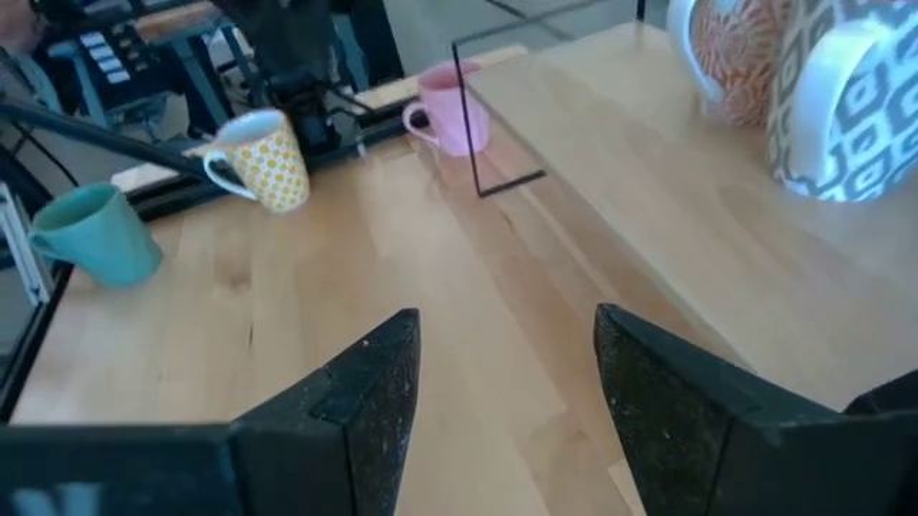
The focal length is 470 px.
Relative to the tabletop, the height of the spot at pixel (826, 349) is 0.145 m.
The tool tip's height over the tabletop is 0.241 m.
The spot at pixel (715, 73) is 0.180 m above the tabletop.
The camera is 0.331 m above the tabletop.
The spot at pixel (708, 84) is 0.172 m above the tabletop.
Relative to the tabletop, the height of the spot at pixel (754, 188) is 0.145 m.
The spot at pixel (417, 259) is 0.000 m above the tabletop.
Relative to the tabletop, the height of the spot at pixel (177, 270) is 0.000 m.
